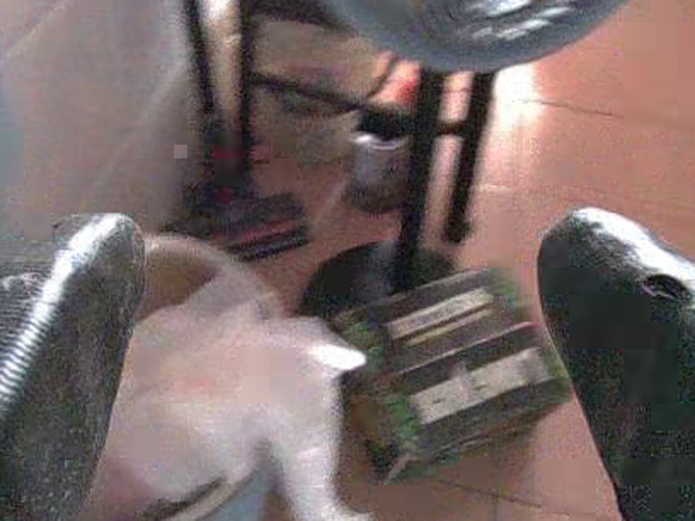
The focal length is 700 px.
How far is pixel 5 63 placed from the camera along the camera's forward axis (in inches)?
24.56

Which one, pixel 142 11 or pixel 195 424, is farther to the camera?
pixel 142 11

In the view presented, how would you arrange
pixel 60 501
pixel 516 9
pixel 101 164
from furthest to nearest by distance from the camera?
pixel 101 164 > pixel 516 9 > pixel 60 501

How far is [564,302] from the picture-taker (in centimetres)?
9.8

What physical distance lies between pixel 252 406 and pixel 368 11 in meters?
0.290

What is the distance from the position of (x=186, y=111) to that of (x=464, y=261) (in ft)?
1.583

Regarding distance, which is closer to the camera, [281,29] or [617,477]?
[617,477]

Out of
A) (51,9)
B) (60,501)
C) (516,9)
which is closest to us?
(60,501)

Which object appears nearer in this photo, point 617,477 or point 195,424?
point 617,477

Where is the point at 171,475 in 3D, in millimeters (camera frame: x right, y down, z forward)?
(-127, 155, 503)

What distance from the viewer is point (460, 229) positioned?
1.102m

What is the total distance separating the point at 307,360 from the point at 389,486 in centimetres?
44.1

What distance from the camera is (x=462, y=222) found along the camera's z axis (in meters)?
1.089

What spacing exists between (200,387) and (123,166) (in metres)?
0.459

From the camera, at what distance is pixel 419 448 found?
792mm

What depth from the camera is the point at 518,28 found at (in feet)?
1.591

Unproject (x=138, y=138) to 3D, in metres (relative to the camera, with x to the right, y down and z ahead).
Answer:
(-0.273, -0.159, 0.882)

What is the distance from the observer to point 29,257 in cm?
7.6

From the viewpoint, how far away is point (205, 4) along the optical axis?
3.056 feet

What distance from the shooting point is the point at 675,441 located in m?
0.074

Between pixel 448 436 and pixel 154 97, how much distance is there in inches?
22.19

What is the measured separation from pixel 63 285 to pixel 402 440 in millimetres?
752

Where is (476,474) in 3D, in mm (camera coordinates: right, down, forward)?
(159, 266, 898)
